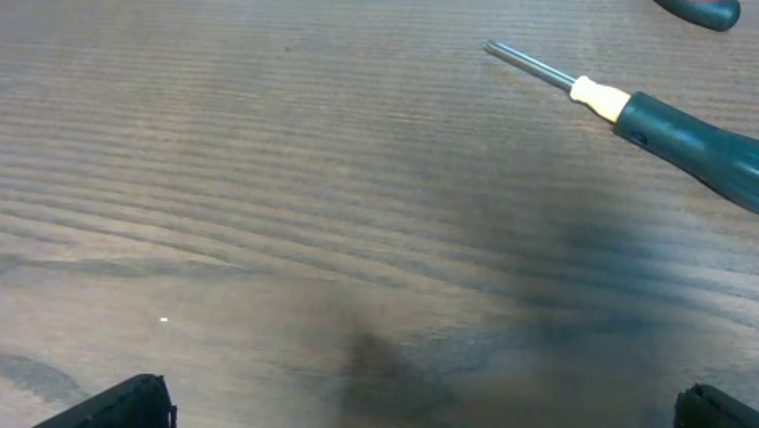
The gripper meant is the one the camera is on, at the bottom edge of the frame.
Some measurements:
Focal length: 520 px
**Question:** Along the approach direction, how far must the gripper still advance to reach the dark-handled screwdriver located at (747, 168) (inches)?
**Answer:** Around 3.9 inches.

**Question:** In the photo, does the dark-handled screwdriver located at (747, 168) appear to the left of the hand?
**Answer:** No.

